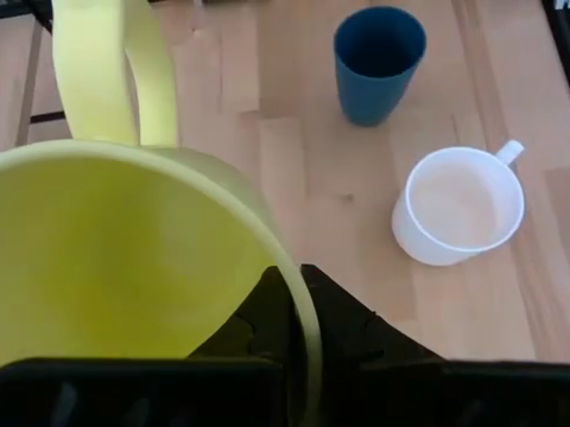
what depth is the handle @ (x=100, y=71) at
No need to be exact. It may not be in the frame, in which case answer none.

Roughly 76 mm from the viewpoint.

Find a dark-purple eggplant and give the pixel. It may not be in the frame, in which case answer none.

none

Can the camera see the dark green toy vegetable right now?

No

